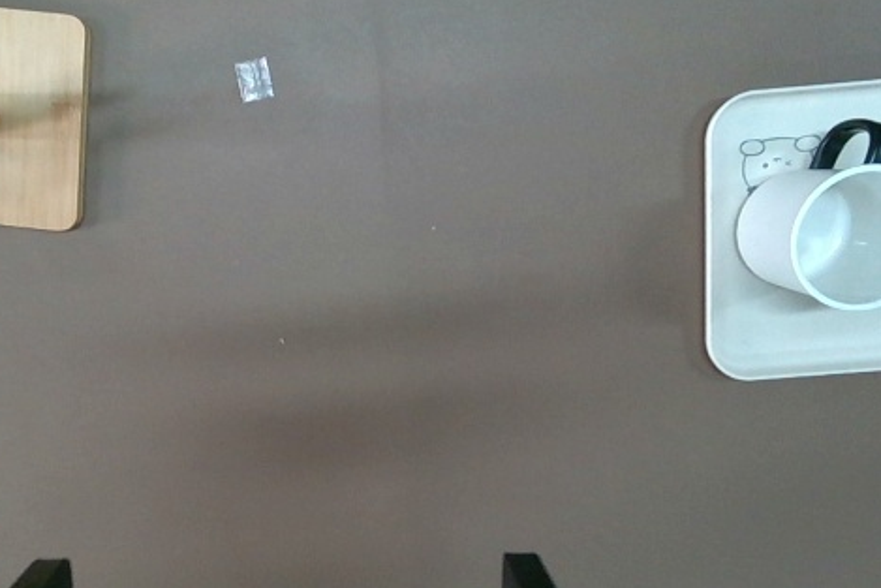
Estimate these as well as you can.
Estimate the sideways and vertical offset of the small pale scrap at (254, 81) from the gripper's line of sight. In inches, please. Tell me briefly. 2.1 inches left and 7.5 inches up in the gripper's frame.
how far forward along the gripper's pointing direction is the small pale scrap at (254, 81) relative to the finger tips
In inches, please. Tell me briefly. The small pale scrap at (254, 81): 15.7 inches.
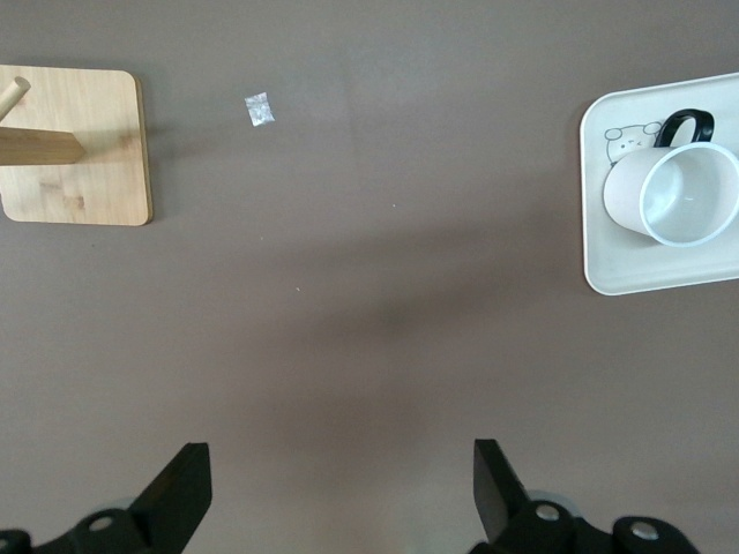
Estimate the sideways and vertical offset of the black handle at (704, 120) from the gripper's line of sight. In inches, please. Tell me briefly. 12.3 inches right and 7.4 inches up in the gripper's frame.
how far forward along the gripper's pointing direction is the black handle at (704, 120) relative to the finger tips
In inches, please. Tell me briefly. The black handle at (704, 120): 10.1 inches.
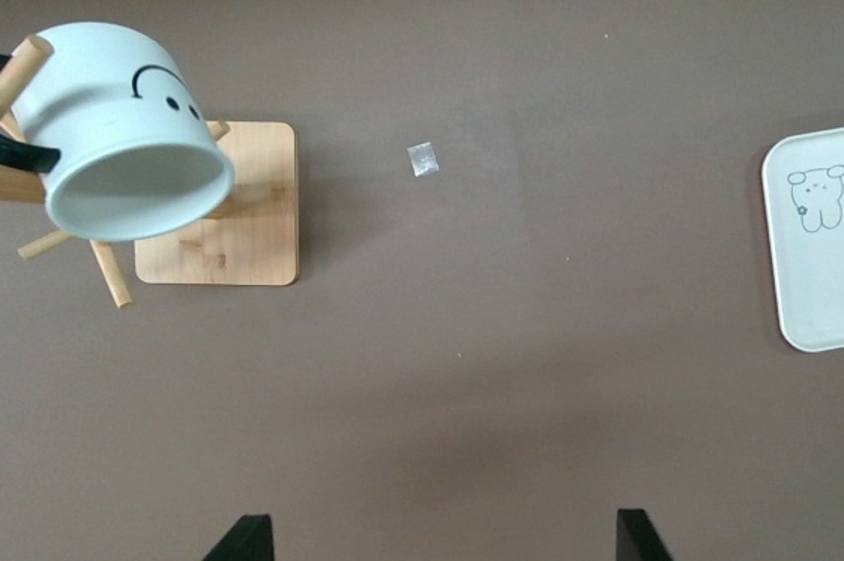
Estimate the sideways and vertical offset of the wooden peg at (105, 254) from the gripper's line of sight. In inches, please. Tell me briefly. 8.7 inches left and 3.0 inches up in the gripper's frame.
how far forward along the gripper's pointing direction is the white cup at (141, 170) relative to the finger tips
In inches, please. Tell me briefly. The white cup at (141, 170): 6.3 inches.
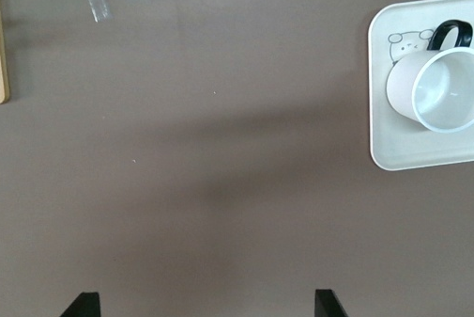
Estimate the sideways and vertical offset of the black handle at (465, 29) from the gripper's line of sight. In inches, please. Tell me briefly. 10.6 inches right and 7.4 inches up in the gripper's frame.
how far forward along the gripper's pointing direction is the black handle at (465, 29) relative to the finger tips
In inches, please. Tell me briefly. The black handle at (465, 29): 10.0 inches.
